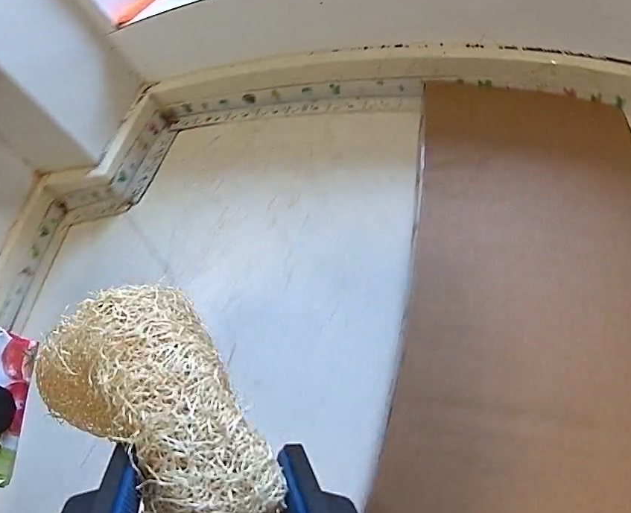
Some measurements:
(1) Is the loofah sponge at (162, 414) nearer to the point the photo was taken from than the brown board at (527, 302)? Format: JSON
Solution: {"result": true}
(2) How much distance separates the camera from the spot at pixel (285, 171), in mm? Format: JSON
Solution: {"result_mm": 336}
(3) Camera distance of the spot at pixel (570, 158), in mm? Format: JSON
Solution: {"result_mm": 268}
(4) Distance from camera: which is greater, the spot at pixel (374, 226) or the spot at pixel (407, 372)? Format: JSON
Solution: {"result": "spot at pixel (374, 226)"}
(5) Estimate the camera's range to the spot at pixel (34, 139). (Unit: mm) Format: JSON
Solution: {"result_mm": 329}
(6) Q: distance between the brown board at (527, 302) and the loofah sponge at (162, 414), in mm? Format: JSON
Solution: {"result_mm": 204}
